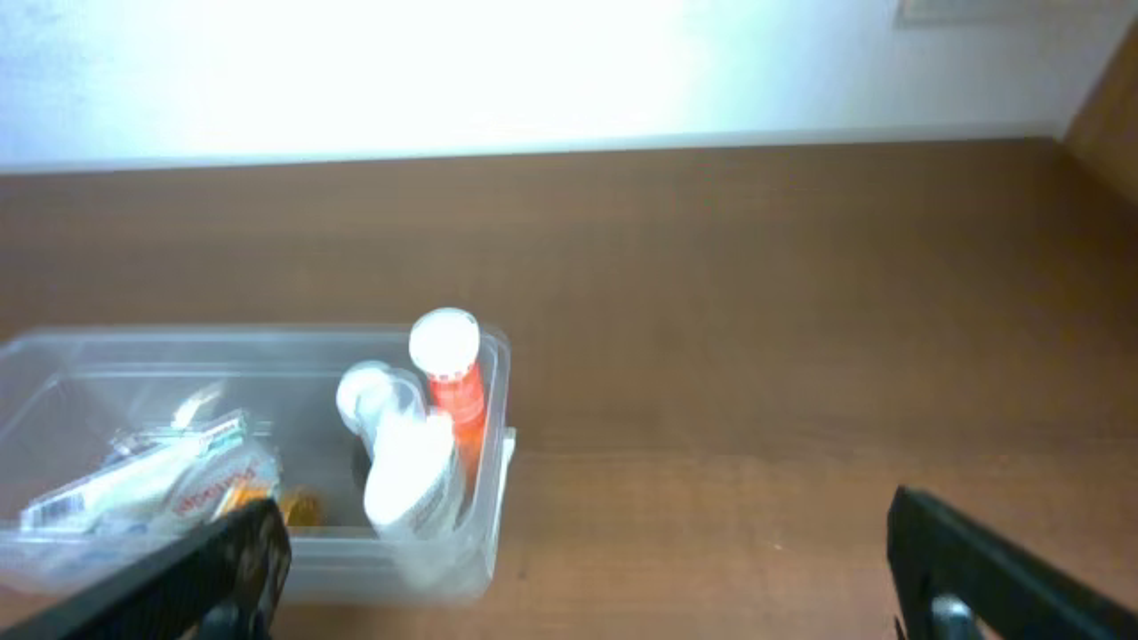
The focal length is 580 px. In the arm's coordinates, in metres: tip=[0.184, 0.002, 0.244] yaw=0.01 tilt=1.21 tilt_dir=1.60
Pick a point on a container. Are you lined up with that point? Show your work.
Container: pixel (96, 384)
Where the gripper would land if lowered straight down: below the picture
Offset right in the picture ≈ -0.320 m
Offset up in the picture ≈ 0.191 m
Picture right, in the arm's axes = (cos(yaw), sin(yaw)) = (cos(0.01), sin(0.01)) = (1.000, 0.010)
Picture up, in the arm's axes = (-sin(yaw), cos(yaw)) = (-0.010, 1.000)
Move = offset right × picture right + offset up × picture up = -0.320 × (1.000, 0.010) + 0.191 × (-0.010, 1.000) = (-0.322, 0.188) m
Target = tip + move = (0.184, 0.002) + (-0.322, 0.188) = (-0.138, 0.190) m
Length of the move = √((-0.322)² + 0.188²) = 0.373 m
Lined up (within 0.02 m)? 0.373 ≥ 0.02, so no
